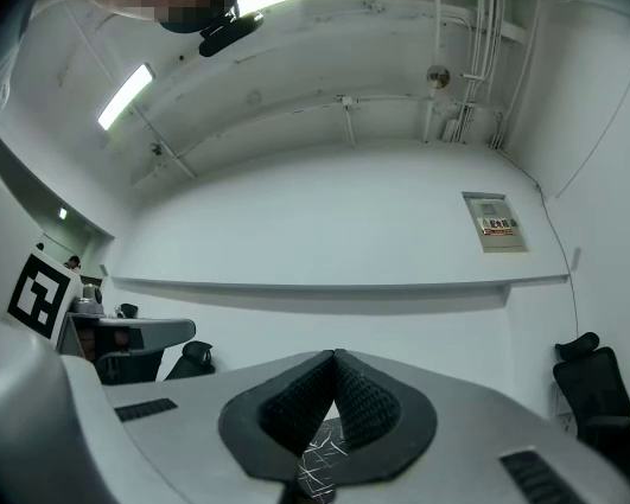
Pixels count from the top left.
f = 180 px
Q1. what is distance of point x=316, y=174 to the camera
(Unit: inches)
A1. 65.0 inches

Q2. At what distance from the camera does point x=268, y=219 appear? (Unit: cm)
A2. 151.3 centimeters

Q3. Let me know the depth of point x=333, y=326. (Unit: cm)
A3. 111.2 centimeters

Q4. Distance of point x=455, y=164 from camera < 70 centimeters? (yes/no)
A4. No

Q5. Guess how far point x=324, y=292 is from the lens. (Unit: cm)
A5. 124.5 centimeters

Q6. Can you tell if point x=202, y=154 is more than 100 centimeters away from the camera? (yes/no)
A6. Yes

